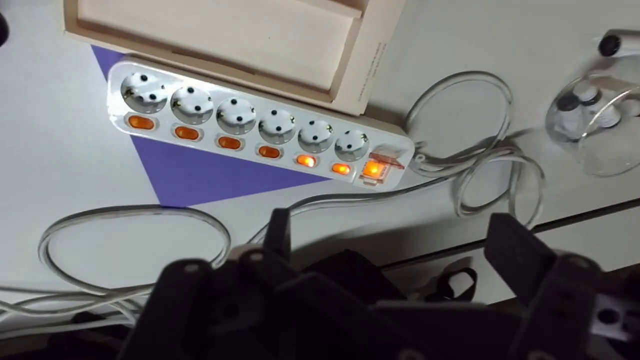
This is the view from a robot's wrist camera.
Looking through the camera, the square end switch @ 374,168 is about 0.43 meters away.
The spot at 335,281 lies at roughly 0.51 meters from the camera.
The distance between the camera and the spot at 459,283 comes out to 0.63 meters.
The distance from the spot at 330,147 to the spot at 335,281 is 0.21 meters.
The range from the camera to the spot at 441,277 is 0.62 meters.
